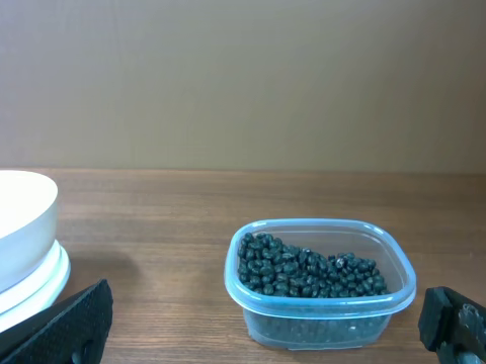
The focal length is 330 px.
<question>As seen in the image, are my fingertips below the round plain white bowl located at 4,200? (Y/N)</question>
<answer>Y</answer>
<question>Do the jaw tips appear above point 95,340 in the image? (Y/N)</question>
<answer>Y</answer>
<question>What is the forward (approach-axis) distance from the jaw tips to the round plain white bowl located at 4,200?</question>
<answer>24.1 cm</answer>
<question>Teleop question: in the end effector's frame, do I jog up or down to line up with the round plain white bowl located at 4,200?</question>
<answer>down</answer>
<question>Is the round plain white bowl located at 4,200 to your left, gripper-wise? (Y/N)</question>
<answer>Y</answer>
